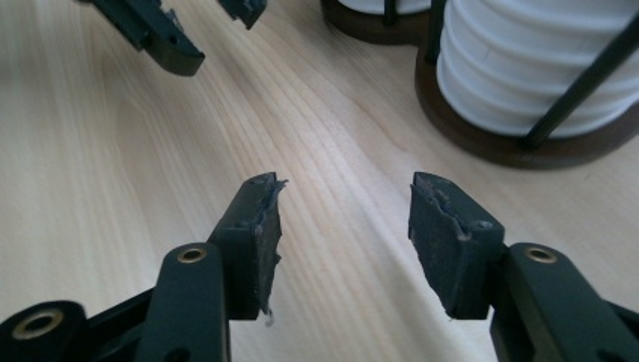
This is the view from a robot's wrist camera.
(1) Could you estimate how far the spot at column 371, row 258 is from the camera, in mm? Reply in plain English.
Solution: The camera sees the spot at column 371, row 258 at a depth of 150 millimetres.
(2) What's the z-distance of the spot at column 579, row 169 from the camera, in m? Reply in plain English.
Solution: The camera is separated from the spot at column 579, row 169 by 0.147 metres.
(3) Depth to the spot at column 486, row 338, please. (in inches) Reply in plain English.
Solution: The range from the camera to the spot at column 486, row 338 is 5.1 inches.
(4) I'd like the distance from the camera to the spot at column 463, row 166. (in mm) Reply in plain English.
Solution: Looking through the camera, the spot at column 463, row 166 is about 159 millimetres away.
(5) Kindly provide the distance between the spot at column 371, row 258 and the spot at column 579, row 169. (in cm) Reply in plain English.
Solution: In the real scene, the spot at column 371, row 258 and the spot at column 579, row 169 are separated by 10.2 centimetres, point to point.
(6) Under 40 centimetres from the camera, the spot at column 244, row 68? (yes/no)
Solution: Yes
